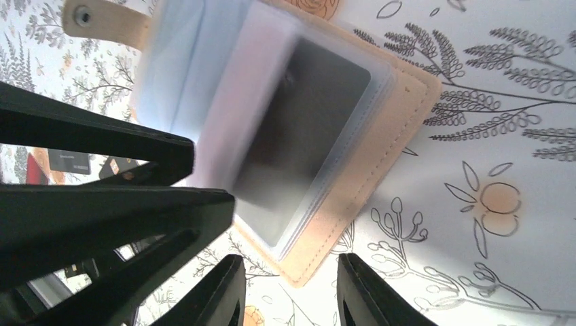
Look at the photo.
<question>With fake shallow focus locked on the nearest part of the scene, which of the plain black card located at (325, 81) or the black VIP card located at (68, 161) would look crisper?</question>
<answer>the plain black card</answer>
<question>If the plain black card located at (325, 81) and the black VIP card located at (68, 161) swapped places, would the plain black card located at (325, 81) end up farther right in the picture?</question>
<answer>no</answer>
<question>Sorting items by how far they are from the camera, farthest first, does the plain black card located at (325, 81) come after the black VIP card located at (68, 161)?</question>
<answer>yes</answer>
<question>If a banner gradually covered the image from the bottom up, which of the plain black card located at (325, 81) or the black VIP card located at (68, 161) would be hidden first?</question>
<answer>the black VIP card</answer>
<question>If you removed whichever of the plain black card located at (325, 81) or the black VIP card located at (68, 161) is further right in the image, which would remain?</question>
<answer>the black VIP card</answer>
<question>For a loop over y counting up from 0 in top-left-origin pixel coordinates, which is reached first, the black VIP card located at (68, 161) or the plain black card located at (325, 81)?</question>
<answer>the plain black card</answer>
